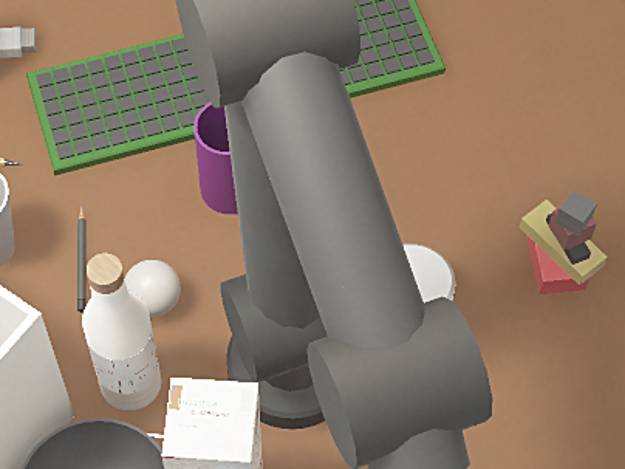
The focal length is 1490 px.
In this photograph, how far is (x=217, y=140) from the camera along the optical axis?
1528 mm

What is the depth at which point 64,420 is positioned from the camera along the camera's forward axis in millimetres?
1407

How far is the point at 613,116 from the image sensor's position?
5.269 feet

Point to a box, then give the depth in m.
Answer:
(211, 452), 1.202 m

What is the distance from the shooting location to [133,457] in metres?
1.387

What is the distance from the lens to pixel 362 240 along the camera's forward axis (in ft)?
3.380

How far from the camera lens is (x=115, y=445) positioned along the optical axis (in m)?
1.389

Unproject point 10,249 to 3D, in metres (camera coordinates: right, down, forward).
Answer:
(-0.305, 0.015, 1.496)

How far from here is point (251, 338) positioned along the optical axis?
1.290 meters

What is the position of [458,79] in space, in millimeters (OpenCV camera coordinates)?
(158, -167, 1628)

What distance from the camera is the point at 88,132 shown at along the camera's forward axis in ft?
5.157
